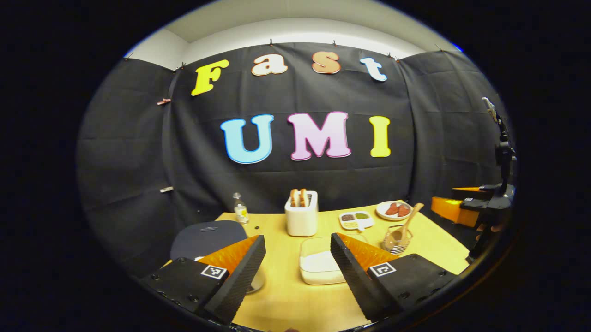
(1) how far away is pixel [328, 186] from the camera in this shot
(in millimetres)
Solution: 846 mm from the camera.
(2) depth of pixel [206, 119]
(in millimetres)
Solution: 801 mm.
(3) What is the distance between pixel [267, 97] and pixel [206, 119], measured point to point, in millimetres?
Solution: Close to 442 mm.
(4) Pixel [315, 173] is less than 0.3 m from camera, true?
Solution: no
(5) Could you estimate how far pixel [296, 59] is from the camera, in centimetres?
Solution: Pixel [296, 59] sits about 71.1 cm away.
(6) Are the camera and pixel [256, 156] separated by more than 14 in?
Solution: yes
